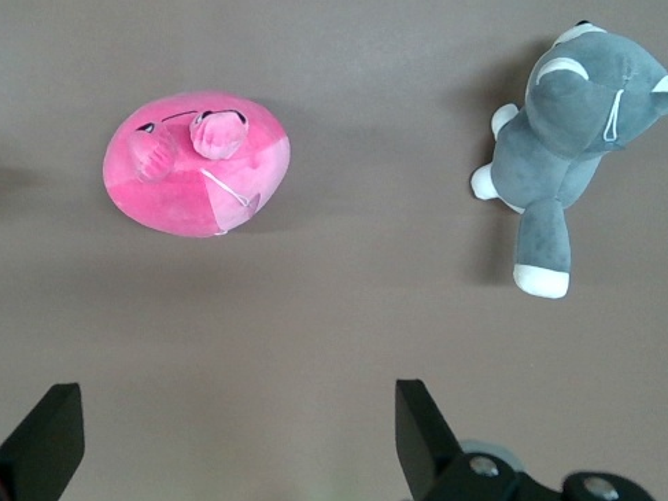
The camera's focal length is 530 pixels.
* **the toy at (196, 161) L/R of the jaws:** Left.
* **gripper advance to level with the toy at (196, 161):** 0.318 m.
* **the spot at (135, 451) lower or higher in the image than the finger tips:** Lower.
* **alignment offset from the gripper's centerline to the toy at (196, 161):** Left 0.056 m and up 0.055 m.
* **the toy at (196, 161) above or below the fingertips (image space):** Above.
